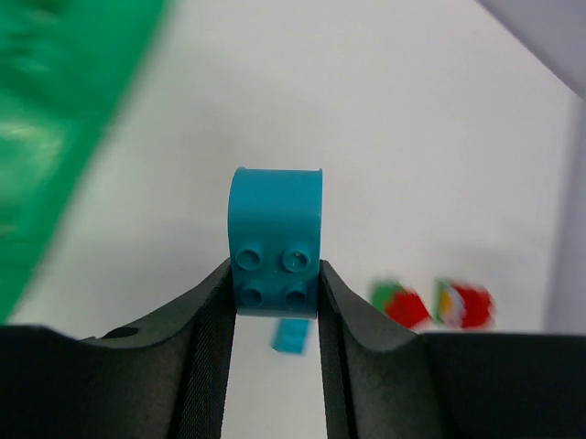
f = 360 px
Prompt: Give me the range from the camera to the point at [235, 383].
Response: 14.0 inches

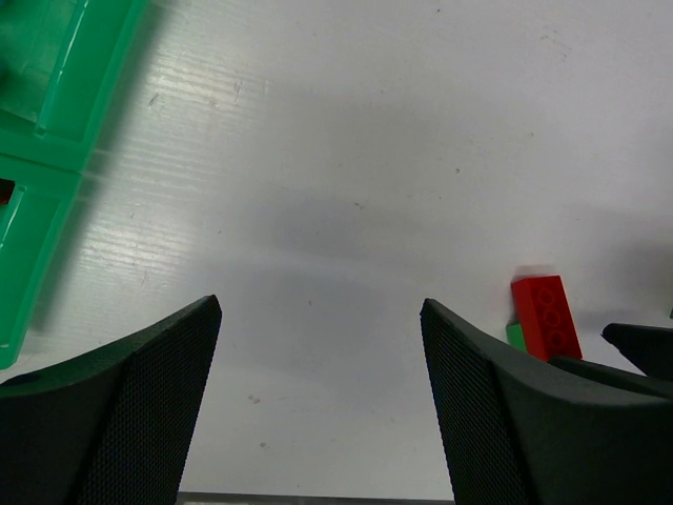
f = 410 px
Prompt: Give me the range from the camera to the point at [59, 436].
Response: 2.5 inches

